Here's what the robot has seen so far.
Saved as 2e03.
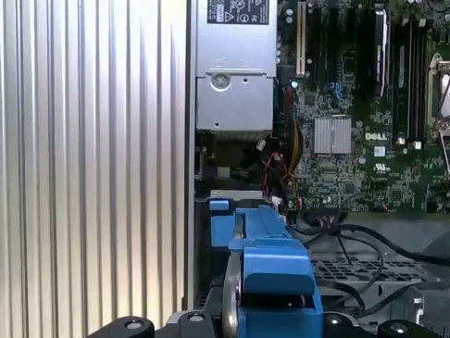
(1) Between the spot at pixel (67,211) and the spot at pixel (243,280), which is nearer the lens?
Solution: the spot at pixel (243,280)
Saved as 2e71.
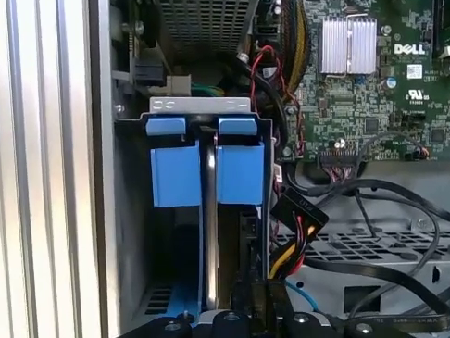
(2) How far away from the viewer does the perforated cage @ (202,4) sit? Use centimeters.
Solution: 18.8 centimetres
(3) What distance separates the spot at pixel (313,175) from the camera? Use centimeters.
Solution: 31.2 centimetres
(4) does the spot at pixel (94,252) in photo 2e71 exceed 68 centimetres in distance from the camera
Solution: nope
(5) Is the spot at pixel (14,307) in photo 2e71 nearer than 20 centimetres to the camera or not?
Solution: nope
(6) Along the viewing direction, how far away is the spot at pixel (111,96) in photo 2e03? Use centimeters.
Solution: 47.3 centimetres
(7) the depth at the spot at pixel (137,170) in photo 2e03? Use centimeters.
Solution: 47.0 centimetres
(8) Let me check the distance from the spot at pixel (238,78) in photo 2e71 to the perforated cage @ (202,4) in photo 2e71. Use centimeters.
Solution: 10.6 centimetres
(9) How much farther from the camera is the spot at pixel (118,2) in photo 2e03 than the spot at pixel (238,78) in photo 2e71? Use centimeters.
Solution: 18.2 centimetres
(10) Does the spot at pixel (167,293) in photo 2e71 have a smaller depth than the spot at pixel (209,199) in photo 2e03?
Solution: yep
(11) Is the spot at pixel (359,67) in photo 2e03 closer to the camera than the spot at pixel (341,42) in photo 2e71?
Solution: nope
